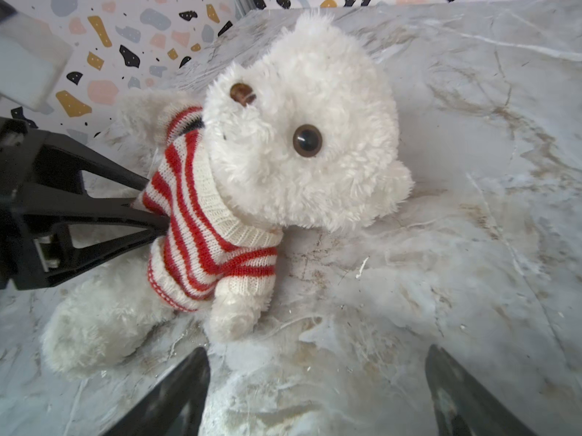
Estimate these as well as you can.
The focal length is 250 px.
How far past the fingertips, in the pointing direction, is the red-and-white striped knitted sweater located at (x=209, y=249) (cm)? No need to be exact. Tell me briefly. Answer: The red-and-white striped knitted sweater is 8 centimetres ahead.
Tell me whether the red-and-white striped knitted sweater is left or right of the end effector. Tell me briefly. Answer: Left for the red-and-white striped knitted sweater.
